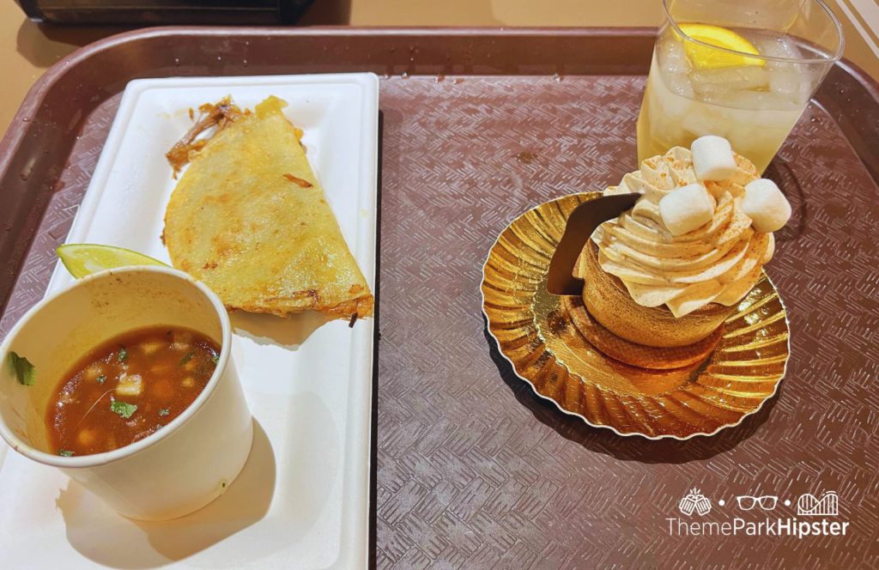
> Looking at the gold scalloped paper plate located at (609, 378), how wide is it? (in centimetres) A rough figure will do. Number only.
13
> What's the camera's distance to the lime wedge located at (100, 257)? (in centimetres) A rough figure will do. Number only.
31
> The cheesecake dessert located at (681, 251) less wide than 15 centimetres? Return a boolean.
True
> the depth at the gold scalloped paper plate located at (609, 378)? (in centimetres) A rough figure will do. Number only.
32
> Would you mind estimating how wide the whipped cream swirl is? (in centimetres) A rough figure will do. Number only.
7
